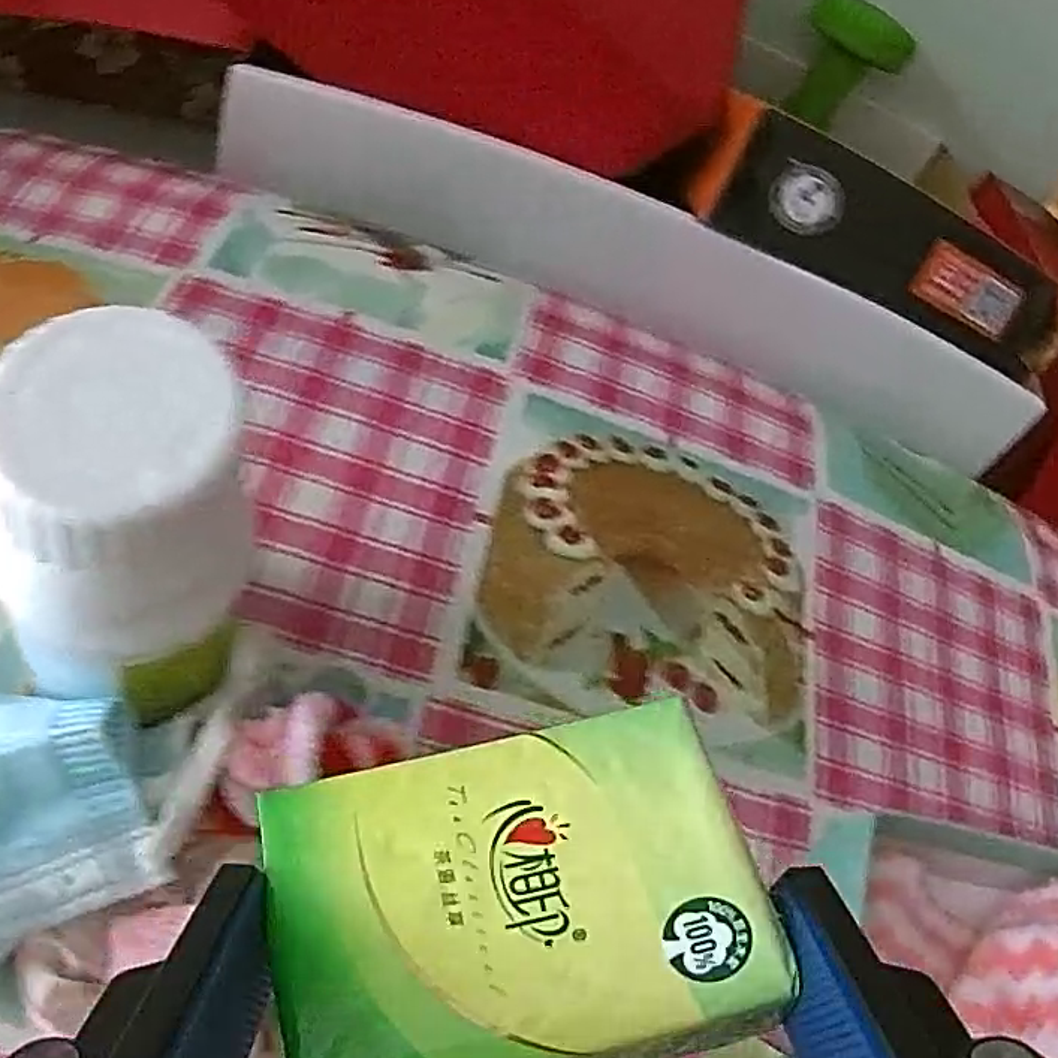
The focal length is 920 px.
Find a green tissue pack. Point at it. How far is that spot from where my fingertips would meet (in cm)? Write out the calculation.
Where the fingertips would meet: at (511, 888), depth ≈ 13.1 cm
Green tissue pack: at (530, 912), depth ≈ 10.3 cm
Forward = object depth - fingertip depth = 10.3 - 13.1 = -2.8 cm
Right of the fingertips ≈ 0.2 cm
Down from the fingertips ≈ -0.4 cm
Distance = √(forward² + right² + down²) = √((-2.8)² + 0.2² + (-0.4)²) = 2.8 cm
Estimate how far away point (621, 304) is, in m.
0.387
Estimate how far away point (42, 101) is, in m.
0.444
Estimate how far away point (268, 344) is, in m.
0.288
